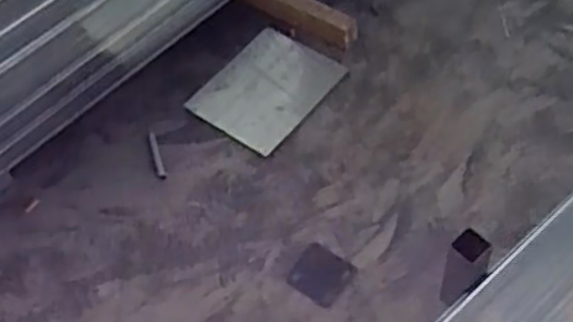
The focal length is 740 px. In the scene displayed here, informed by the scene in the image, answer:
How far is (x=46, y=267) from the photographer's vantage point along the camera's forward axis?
4.814ft

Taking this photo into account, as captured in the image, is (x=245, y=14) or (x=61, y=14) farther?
(x=245, y=14)

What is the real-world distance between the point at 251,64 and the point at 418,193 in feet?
1.680

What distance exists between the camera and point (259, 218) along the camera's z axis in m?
1.494

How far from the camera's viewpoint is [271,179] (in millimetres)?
1551

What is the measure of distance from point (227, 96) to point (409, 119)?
419 mm

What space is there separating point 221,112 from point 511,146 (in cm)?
63.2

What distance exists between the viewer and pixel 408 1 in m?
1.752

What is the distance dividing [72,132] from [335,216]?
590 mm

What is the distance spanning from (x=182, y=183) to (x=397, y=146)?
18.08 inches

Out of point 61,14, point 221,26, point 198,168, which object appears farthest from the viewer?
point 221,26

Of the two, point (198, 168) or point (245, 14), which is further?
point (245, 14)

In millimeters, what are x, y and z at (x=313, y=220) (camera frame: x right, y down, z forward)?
(53, 118, 1478)

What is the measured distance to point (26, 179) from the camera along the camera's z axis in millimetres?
1570

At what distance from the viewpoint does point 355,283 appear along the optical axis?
139.8 centimetres

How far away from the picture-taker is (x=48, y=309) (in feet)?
4.637

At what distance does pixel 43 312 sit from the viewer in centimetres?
140.8

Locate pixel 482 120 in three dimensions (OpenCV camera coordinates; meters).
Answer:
(0.412, -0.086, 1.576)

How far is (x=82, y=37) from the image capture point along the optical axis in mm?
1469

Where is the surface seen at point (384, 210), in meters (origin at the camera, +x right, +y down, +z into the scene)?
(0.195, 0.098, 1.480)

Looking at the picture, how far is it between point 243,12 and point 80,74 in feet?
1.463

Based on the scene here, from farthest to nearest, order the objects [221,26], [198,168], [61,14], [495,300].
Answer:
[221,26] > [198,168] > [61,14] > [495,300]
